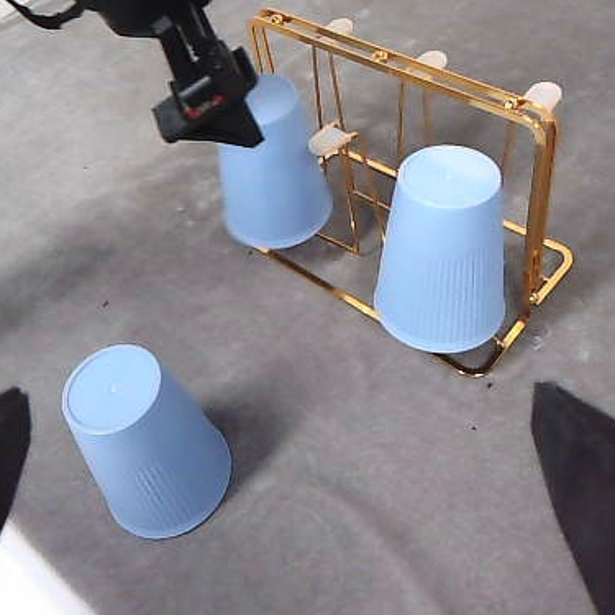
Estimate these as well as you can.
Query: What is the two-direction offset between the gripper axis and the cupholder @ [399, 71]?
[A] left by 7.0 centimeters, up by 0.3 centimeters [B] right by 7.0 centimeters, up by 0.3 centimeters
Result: [B] right by 7.0 centimeters, up by 0.3 centimeters
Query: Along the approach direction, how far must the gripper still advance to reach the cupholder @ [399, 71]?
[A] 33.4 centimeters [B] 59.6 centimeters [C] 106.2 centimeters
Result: [A] 33.4 centimeters
